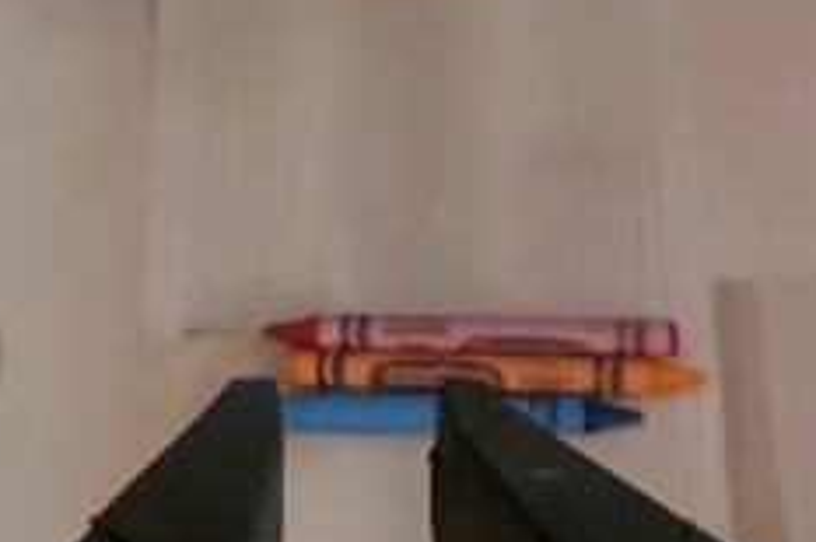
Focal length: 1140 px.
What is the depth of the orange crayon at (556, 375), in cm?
25.0
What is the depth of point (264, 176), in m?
0.277
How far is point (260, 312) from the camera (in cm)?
26.7
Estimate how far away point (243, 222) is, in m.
0.275
